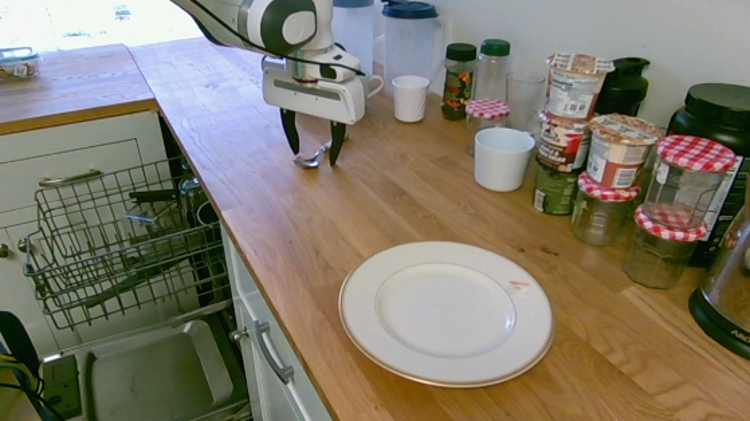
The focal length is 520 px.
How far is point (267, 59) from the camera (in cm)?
93.0
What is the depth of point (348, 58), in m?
0.868
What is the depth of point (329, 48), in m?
0.849
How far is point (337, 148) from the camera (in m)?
0.947
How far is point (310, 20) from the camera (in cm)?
77.3
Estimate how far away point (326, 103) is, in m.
0.893
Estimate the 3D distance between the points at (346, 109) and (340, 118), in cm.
2.5
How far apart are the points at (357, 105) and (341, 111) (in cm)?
3.2
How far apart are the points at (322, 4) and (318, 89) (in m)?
0.141
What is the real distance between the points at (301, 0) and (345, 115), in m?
0.202
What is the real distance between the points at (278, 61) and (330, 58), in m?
0.121
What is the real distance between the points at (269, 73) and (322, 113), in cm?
12.5
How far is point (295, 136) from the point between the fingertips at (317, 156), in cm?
5.6
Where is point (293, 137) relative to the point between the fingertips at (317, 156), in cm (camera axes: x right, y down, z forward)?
-4.5, -3.5, -0.9
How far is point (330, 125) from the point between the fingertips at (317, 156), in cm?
9.1
